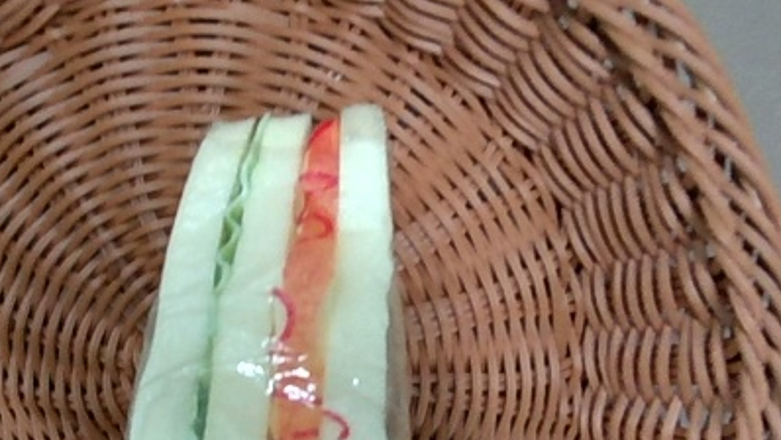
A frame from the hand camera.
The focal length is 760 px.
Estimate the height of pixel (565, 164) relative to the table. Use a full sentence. Relative to the table, the height of pixel (565, 164) is 21mm.
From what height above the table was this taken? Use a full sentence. The lens's height over the table is 230mm.
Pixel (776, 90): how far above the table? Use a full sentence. Pixel (776, 90) is 0mm above the table.
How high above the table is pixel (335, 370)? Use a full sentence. Pixel (335, 370) is 85mm above the table.
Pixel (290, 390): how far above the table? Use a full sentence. Relative to the table, the height of pixel (290, 390) is 89mm.
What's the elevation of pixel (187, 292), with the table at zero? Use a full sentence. Measured up from the table, pixel (187, 292) is at 73mm.
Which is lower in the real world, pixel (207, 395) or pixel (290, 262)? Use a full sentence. The one that's lower is pixel (290, 262).
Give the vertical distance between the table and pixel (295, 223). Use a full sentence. Relative to the table, the height of pixel (295, 223) is 62mm.
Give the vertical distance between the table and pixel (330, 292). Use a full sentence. Measured up from the table, pixel (330, 292) is at 73mm.
